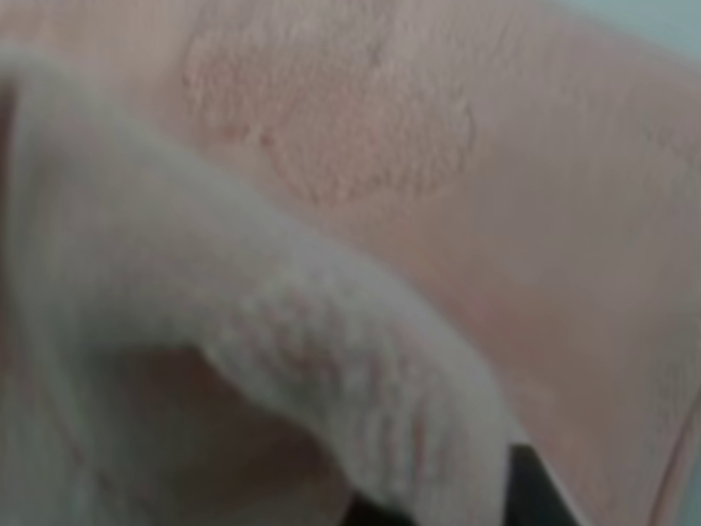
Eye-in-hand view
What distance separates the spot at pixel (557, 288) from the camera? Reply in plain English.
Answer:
The camera is 196mm from the spot at pixel (557, 288).
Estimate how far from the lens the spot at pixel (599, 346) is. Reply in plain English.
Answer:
Roughly 196mm from the viewpoint.
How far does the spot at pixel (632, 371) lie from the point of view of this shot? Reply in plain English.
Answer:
196mm, roughly.
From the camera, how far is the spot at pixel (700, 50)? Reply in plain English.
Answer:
It's about 196mm away.
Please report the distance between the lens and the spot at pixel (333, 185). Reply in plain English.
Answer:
Depth: 194mm.
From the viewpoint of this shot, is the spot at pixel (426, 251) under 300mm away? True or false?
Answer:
true
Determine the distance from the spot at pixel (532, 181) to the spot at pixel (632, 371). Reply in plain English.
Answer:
Somewhere around 39mm.
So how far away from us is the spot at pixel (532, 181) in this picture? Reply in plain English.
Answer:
The depth is 197mm.
